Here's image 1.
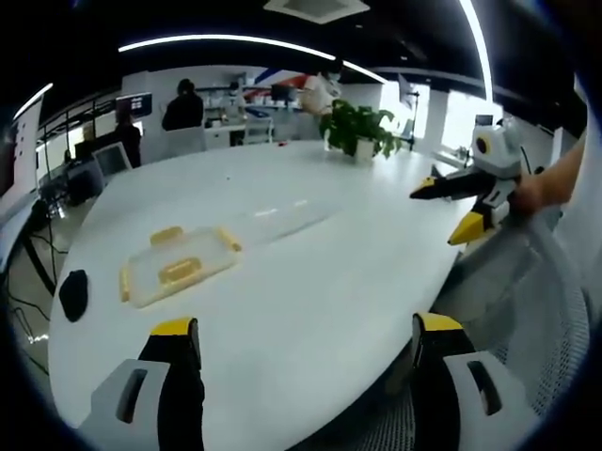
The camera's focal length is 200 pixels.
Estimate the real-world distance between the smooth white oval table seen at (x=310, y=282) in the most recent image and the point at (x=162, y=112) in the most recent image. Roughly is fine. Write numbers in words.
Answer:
five thousand forty-eight millimetres
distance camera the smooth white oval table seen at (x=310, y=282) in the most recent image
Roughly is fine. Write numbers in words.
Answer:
two hundred forty-nine millimetres
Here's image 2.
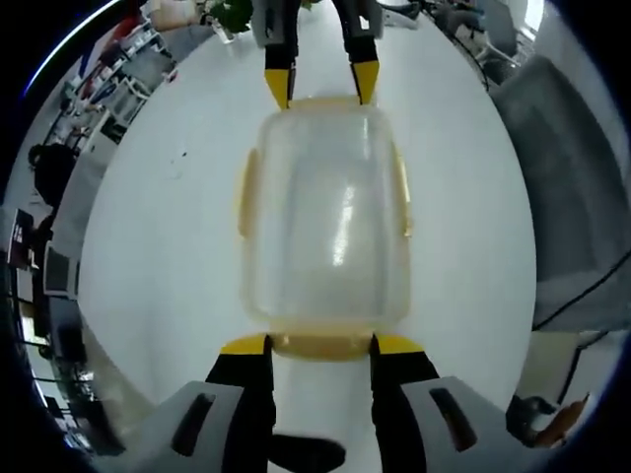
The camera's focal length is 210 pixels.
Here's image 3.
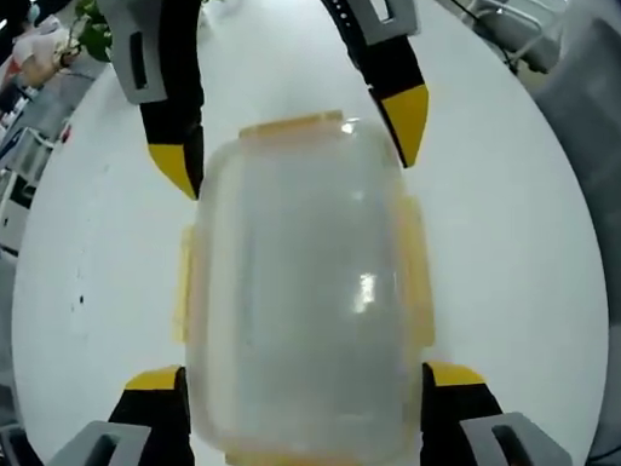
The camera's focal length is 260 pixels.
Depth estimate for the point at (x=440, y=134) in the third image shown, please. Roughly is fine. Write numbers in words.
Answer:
one hundred ninety-five millimetres
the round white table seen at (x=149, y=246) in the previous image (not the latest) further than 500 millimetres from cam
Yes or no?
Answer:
no
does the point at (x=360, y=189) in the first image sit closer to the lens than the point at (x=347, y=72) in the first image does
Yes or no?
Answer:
yes
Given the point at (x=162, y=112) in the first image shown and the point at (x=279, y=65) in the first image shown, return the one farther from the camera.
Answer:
the point at (x=279, y=65) in the first image shown
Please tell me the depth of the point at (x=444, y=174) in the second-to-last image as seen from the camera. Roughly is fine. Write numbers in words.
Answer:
two hundred twenty-two millimetres
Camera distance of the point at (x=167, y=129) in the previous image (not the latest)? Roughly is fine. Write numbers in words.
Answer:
three hundred seventy-two millimetres
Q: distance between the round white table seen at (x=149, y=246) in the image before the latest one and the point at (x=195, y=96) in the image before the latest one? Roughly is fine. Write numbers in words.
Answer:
four hundred thirteen millimetres
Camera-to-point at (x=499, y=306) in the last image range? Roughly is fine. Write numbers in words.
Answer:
one hundred thirty-nine millimetres
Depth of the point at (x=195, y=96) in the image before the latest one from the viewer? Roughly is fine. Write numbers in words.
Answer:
three hundred ninety-one millimetres
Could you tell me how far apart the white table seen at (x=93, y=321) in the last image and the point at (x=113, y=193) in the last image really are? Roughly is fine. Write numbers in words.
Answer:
one hundred seventy-two millimetres
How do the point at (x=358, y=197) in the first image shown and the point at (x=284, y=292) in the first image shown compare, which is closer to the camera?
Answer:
the point at (x=284, y=292) in the first image shown
